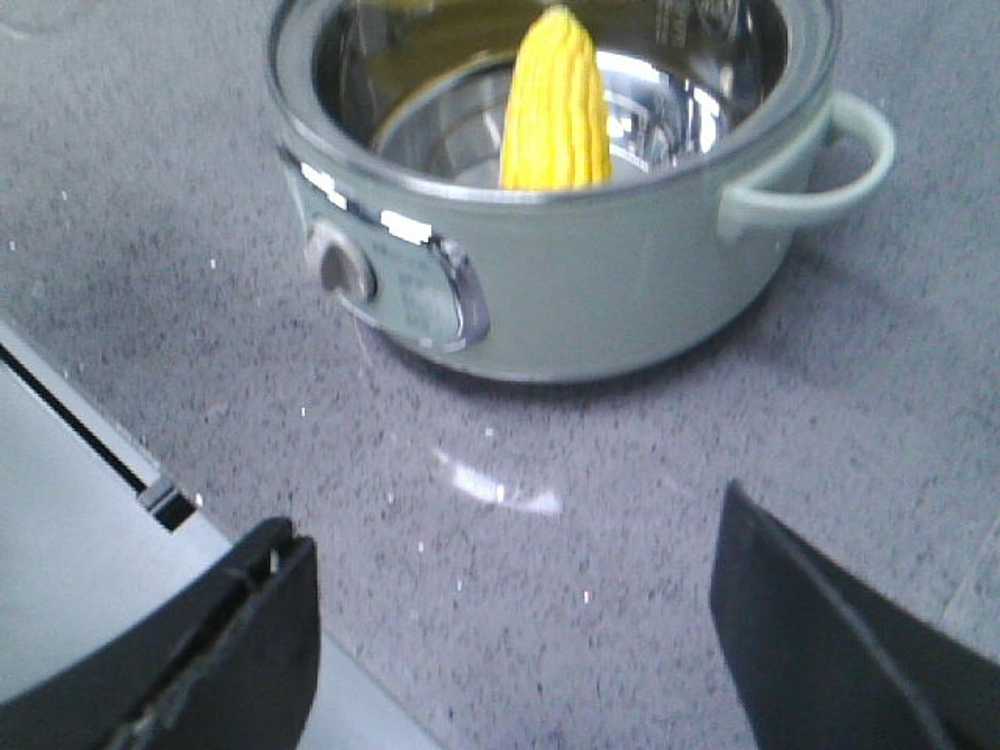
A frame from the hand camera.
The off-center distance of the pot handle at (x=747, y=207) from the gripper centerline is eight centimetres to the right.
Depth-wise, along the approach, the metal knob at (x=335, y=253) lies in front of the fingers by twenty-one centimetres.
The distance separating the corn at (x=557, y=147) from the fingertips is twenty-six centimetres.
